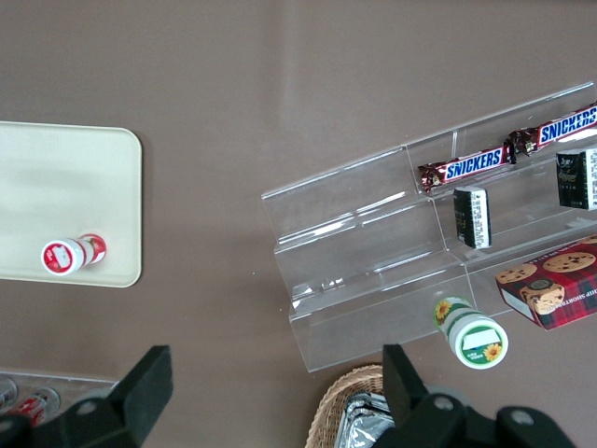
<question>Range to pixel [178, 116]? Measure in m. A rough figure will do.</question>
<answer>0.58</answer>
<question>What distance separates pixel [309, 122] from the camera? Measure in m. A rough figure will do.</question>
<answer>0.57</answer>
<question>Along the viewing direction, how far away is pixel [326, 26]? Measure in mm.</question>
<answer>545</answer>
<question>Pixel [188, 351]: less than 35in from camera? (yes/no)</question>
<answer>yes</answer>
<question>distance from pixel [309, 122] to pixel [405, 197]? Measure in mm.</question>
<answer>188</answer>
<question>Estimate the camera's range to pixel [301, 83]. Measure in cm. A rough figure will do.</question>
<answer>56</answer>
